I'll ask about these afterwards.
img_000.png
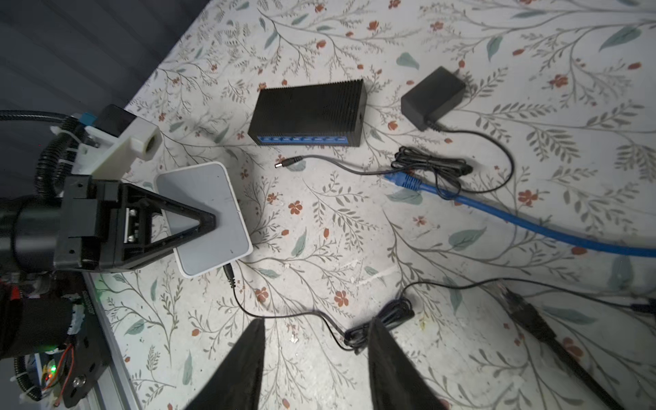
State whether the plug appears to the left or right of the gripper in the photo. Right.
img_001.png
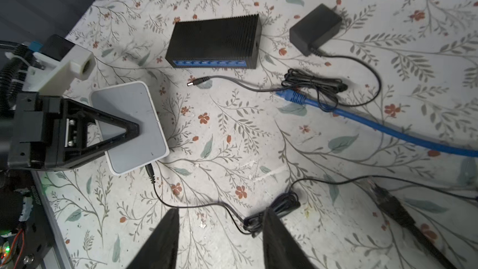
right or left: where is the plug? Right.
